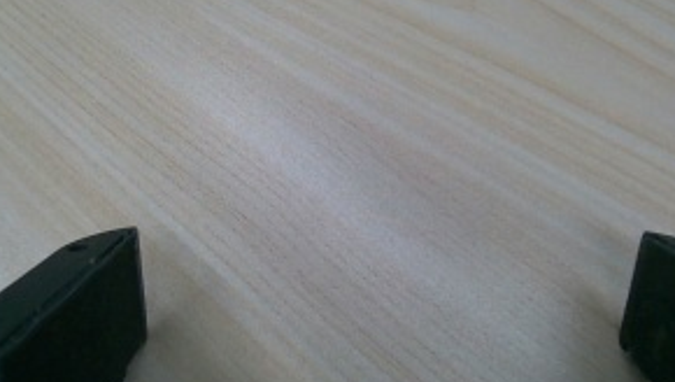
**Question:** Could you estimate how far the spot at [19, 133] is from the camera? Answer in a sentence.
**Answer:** Measured from the camera, the spot at [19, 133] is 11.9 cm away.

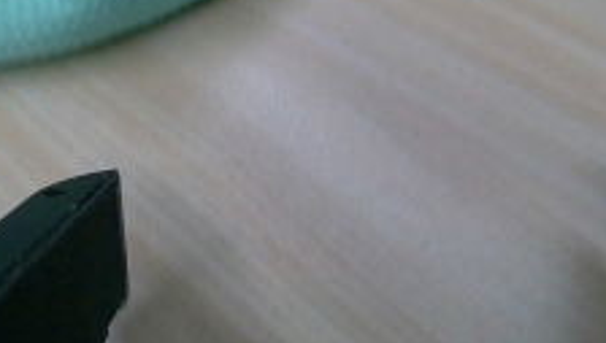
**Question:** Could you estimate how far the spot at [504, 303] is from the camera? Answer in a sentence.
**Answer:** Measured from the camera, the spot at [504, 303] is 10.2 cm away.

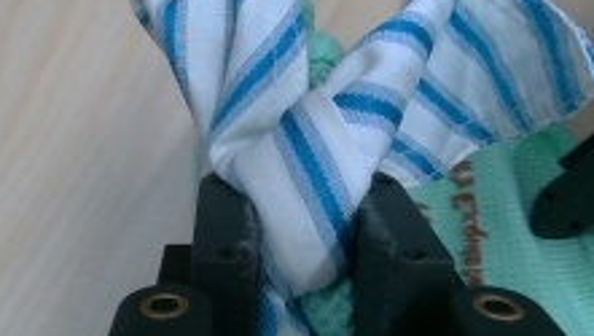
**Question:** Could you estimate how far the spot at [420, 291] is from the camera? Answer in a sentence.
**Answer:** Measured from the camera, the spot at [420, 291] is 7.8 cm away.

